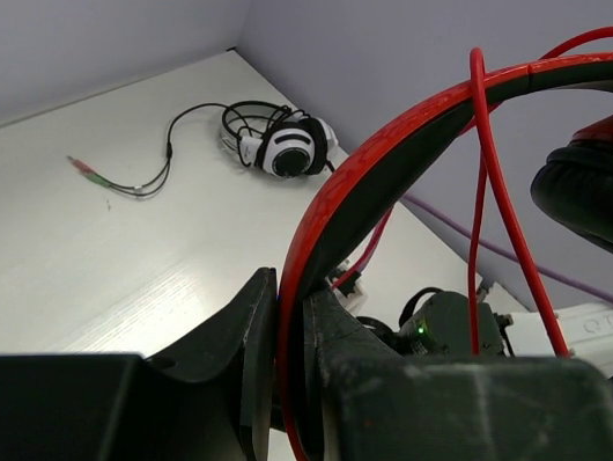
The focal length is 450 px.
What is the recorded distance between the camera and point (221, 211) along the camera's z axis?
2.342ft

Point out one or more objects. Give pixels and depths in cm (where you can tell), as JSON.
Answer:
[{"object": "dark cable", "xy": [169, 152]}, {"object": "red-and-black headband", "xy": [397, 158], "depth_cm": 11.3}]

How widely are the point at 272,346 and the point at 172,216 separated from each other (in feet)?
1.923

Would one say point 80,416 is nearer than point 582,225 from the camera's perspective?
Yes

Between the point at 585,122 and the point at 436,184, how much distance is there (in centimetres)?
26.7

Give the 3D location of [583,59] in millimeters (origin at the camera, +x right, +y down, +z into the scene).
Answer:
(68, -42, 110)

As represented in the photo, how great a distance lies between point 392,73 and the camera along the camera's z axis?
796 millimetres

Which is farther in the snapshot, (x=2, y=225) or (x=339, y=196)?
(x=2, y=225)

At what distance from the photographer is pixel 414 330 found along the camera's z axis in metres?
0.355

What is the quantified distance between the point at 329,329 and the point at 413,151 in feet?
0.165

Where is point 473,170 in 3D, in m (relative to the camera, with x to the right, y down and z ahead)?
(0.295, -0.105, 0.796)

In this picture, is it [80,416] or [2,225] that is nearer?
[80,416]

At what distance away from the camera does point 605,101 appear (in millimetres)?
629

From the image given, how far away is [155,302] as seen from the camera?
59.2cm

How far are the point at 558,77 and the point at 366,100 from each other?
2.534 ft

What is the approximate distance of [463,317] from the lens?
0.356 metres

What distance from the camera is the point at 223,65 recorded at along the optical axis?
0.909 metres

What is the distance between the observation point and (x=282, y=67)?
931 millimetres
